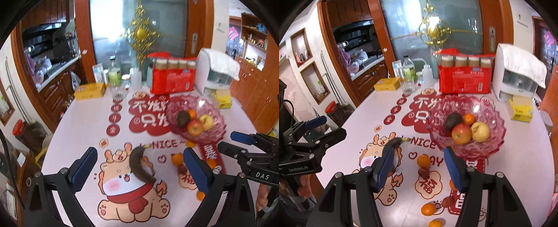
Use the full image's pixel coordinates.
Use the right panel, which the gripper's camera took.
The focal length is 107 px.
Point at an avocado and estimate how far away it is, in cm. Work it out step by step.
Location: (452, 121)
Endpoints: (443, 127), (460, 114)
Apparent span = √((460 − 443)² + (127 − 114)²) = 21 px
Real span ≈ 7.4 cm
Distance from the camera = focal length × real span ÷ apparent span = 107 × 7.4 ÷ 21 = 37.7 cm
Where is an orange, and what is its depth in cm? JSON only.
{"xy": [468, 119], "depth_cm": 35.6}
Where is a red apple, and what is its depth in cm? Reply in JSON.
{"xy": [462, 133], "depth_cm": 30.1}
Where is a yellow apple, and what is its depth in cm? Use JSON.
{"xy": [480, 131], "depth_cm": 28.4}
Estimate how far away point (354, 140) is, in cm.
42.9
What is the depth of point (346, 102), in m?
1.323
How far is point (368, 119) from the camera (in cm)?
51.1
